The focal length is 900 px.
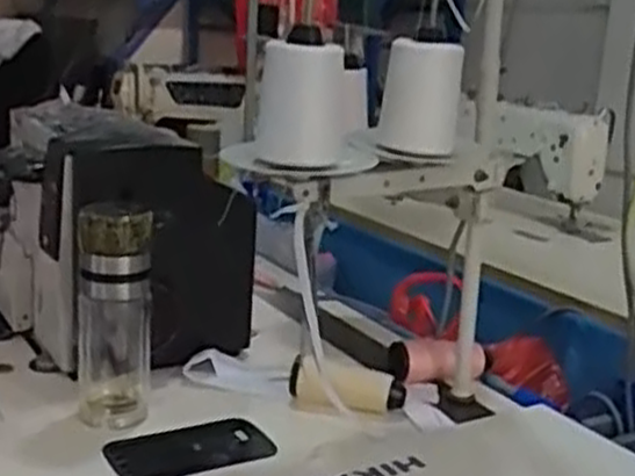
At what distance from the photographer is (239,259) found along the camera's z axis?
97.4cm

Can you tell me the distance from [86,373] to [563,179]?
3.597ft

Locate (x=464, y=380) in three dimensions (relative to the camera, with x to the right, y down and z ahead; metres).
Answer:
(0.155, 0.150, 0.947)

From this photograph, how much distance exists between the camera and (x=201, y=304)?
955mm

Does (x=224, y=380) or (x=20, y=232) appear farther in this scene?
(x=20, y=232)

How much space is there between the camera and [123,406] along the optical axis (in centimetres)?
84.3

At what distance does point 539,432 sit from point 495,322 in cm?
52.2

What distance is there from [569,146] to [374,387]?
3.189 ft

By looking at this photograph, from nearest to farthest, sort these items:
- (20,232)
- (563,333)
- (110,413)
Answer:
(110,413) → (20,232) → (563,333)

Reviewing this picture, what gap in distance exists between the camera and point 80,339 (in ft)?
2.93

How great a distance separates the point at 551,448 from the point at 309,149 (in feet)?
1.16

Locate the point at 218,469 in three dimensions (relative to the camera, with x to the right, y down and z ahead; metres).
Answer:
(-0.084, 0.197, 0.761)

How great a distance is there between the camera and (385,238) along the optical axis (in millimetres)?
1842

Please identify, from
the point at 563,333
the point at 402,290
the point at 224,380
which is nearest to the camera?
the point at 224,380

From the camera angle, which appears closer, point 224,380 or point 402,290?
point 224,380

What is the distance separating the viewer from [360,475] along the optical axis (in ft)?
2.47

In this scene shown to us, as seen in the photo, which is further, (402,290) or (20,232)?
(402,290)

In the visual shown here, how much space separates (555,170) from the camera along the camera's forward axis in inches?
67.92

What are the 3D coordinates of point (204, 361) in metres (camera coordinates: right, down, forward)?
(-0.120, 0.131, 0.951)

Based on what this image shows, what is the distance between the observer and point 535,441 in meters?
0.83

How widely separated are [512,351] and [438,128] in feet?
1.97

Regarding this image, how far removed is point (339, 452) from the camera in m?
0.80

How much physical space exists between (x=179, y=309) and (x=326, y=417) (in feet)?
0.64
